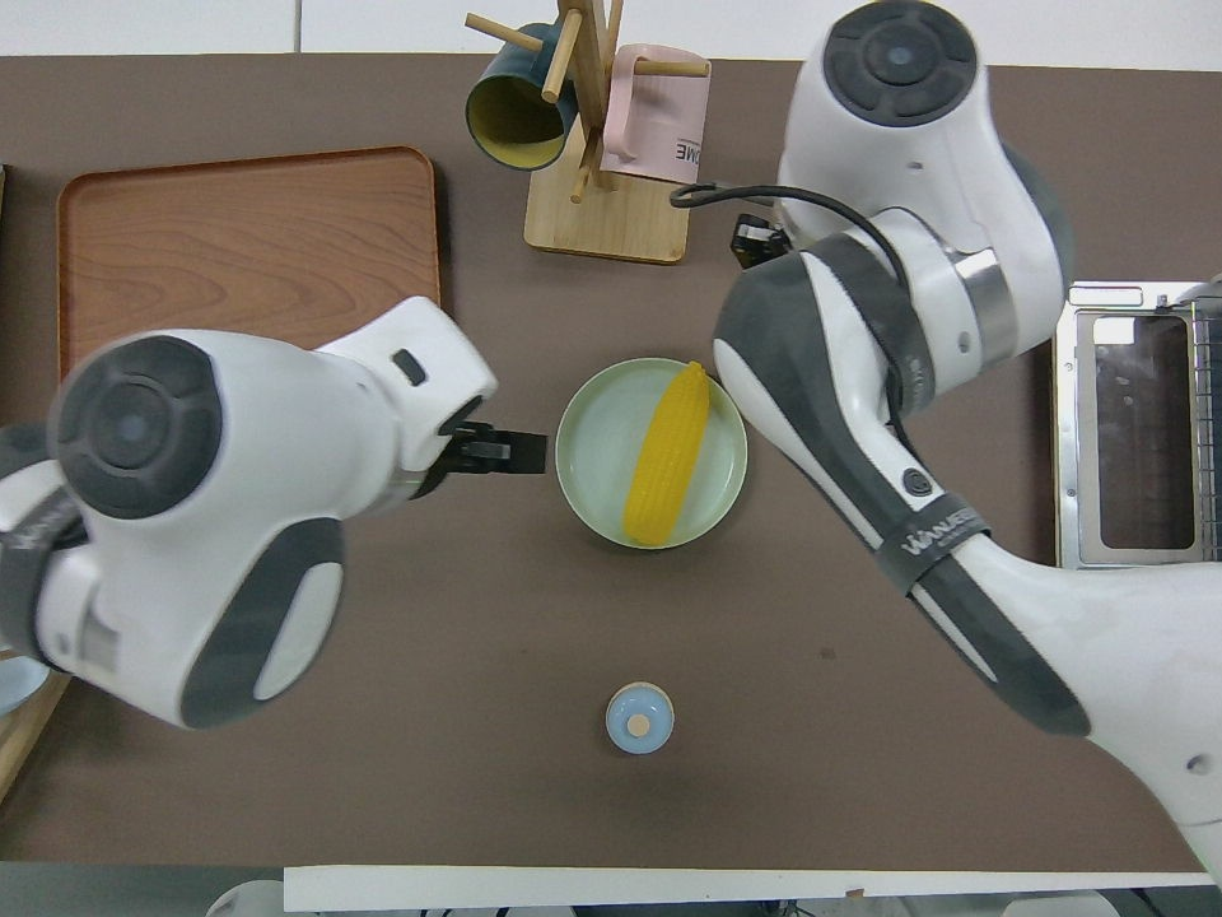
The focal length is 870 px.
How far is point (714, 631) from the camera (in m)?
0.84
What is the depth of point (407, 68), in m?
0.88
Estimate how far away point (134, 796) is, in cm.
81.4
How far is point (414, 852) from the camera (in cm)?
81.8
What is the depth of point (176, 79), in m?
0.88
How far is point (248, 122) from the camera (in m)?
0.88
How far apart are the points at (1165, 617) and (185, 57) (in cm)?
99.5
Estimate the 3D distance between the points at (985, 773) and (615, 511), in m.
0.43
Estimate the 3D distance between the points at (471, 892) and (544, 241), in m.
0.63
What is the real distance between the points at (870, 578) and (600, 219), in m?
0.44
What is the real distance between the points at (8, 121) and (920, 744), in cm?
110.0
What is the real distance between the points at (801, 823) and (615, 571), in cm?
29.4
